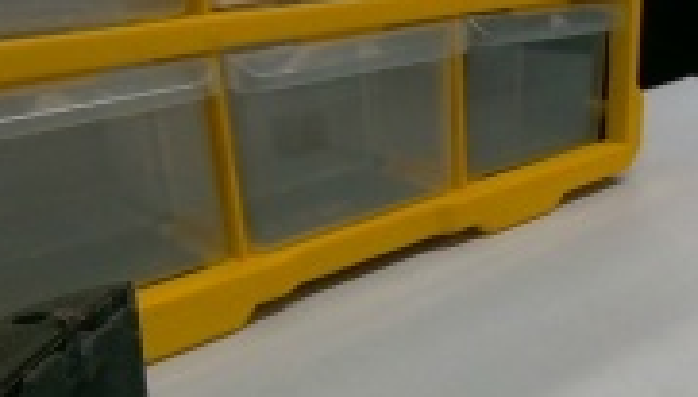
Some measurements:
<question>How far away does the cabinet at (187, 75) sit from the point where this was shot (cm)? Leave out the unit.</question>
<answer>31.9</answer>
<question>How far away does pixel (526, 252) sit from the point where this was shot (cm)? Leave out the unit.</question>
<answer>39.5</answer>
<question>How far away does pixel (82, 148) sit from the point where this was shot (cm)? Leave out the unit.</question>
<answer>30.9</answer>
